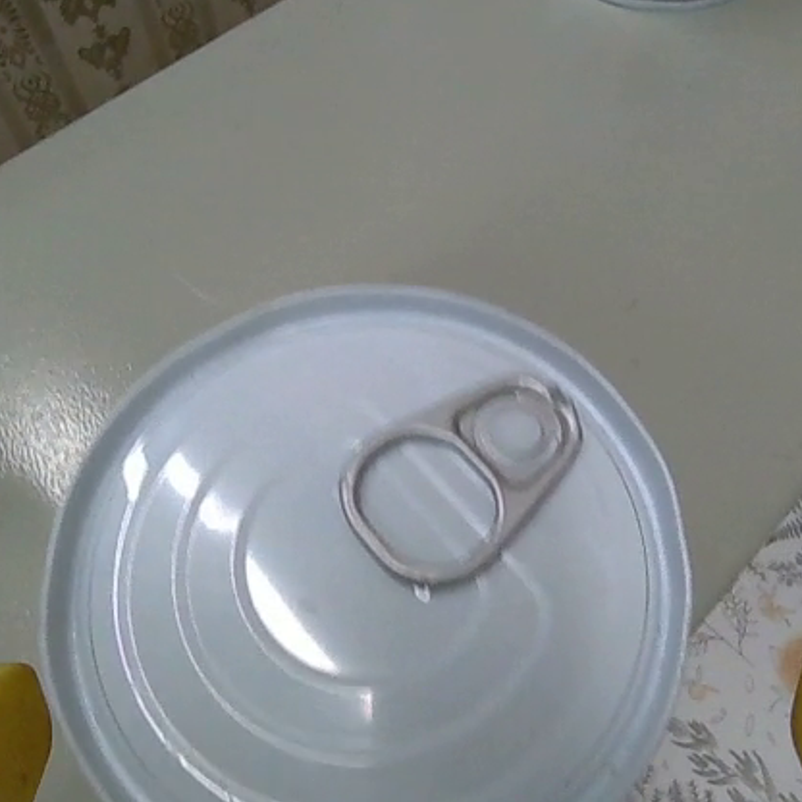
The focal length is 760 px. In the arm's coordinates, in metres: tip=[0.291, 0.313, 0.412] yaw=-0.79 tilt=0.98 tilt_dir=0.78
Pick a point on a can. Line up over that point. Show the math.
Can: at (365, 592)
Spot straight below the gripper: (422, 745)
Gap right in the picture: about -0.010 m
Gap up in the picture: about 0.028 m
Picture right, in the arm's axes = (cos(yaw), sin(yaw)) = (cos(-0.79), sin(-0.79)) = (0.704, -0.710)
Picture up, in the arm's axes = (-sin(yaw), cos(yaw)) = (0.710, 0.704)
Move = gap right * picture right + gap up * picture up = -0.010 * (0.704, -0.710) + 0.028 * (0.710, 0.704) = (0.013, 0.027) m
New position = tip + move = (0.291, 0.313) + (0.013, 0.027) = (0.304, 0.340) m
Length of the move = sqrt(0.013^2 + 0.027^2) = 0.030 m
Lined up already (within 0.02 m)? 0.030 >= 0.02, so no
